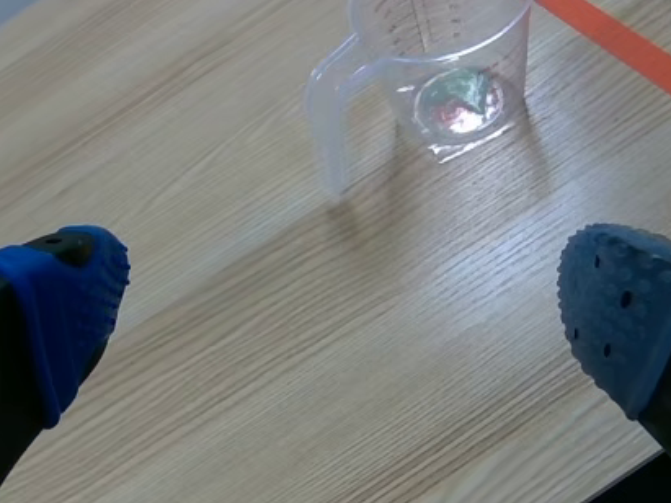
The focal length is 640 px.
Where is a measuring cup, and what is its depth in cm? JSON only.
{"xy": [441, 4], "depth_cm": 36.5}
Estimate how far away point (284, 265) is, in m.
0.37
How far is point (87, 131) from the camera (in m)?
0.49
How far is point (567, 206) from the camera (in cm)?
33.0
